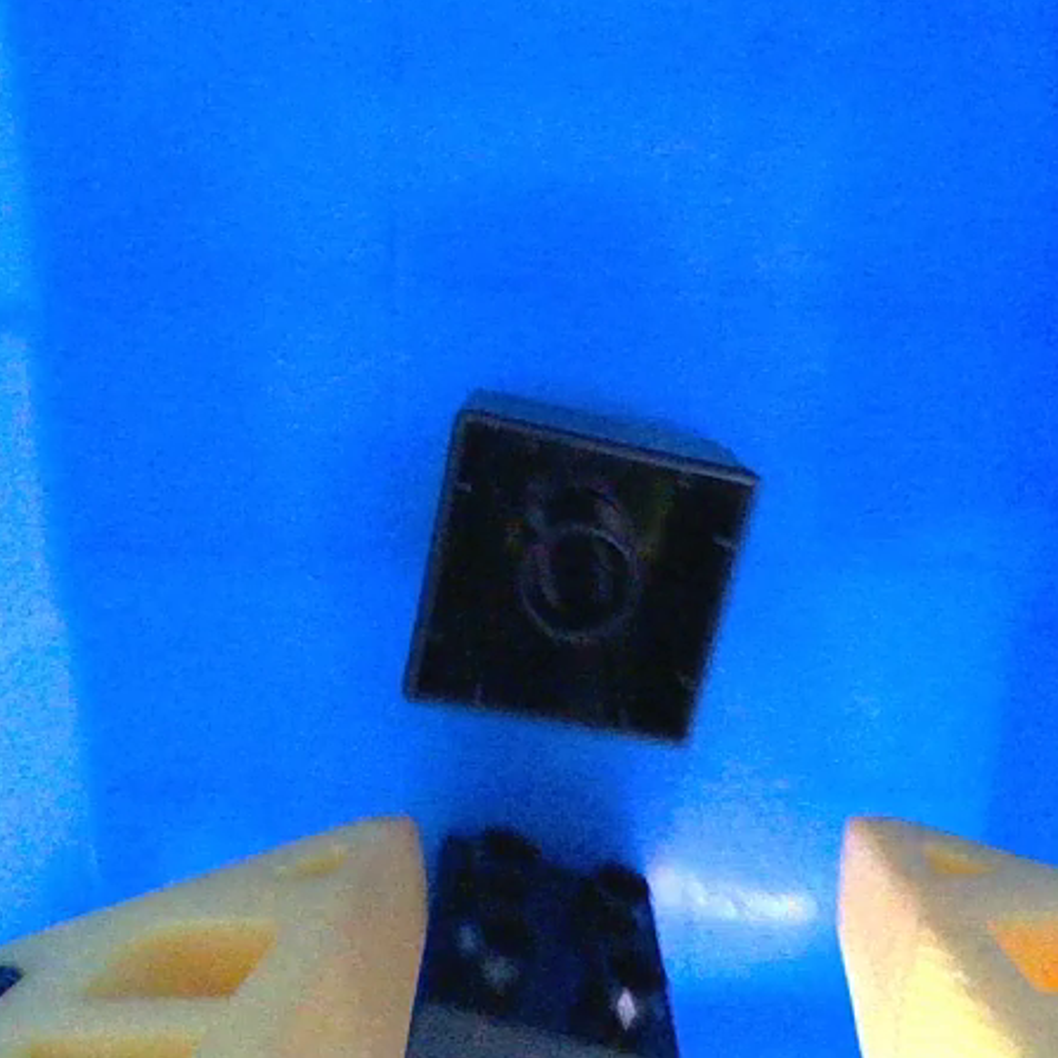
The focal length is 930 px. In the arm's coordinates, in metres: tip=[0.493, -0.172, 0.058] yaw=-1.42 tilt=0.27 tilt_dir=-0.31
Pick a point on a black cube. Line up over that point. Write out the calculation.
Black cube: pixel (581, 566)
Going straight down, the gripper lands at: (598, 722)
Offset right in the picture ~ -0.004 m
Offset up in the picture ~ 0.028 m
Picture right, in the arm's axes = (cos(yaw), sin(yaw)) = (cos(-1.42), sin(-1.42)) = (0.150, -0.989)
Picture up, in the arm's axes = (-sin(yaw), cos(yaw)) = (0.989, 0.150)
Move = offset right * picture right + offset up * picture up = -0.004 * (0.150, -0.989) + 0.028 * (0.989, 0.150) = (0.027, 0.008) m
Target = tip + move = (0.493, -0.172) + (0.027, 0.008) = (0.520, -0.164) m
Distance to move = sqrt(0.027**2 + 0.008**2) = 0.028 m
Lined up before moving (within 0.02 m)? 0.028 >= 0.02, so no
